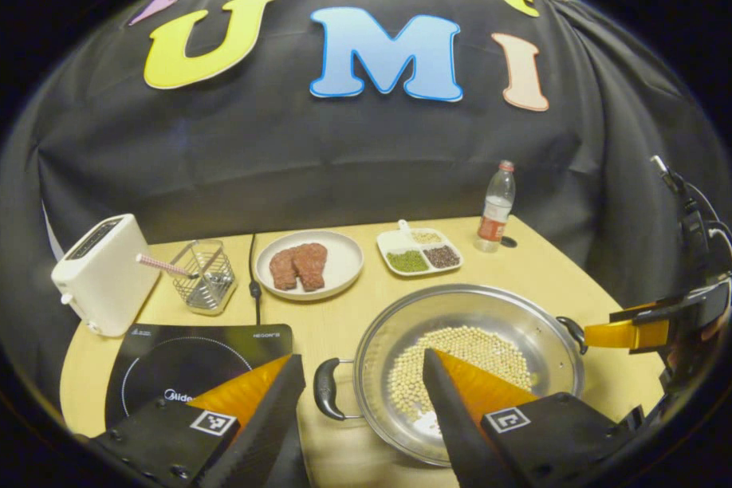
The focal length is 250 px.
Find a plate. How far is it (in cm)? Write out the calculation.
Location: (345, 259)
Opposite edges: (253, 265), (363, 265)
Apparent size = 363 - 253 = 110 px
Real size ~ 21.9 cm
Distance = focal length * real size / apparent size = 250 * 21.9 / 110 = 49.8 cm
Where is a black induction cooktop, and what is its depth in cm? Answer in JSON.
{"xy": [179, 360], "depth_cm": 23.4}
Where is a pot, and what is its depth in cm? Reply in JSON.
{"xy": [451, 305], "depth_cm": 33.2}
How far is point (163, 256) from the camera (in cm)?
53.9
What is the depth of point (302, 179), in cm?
54.9
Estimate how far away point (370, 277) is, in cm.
48.0
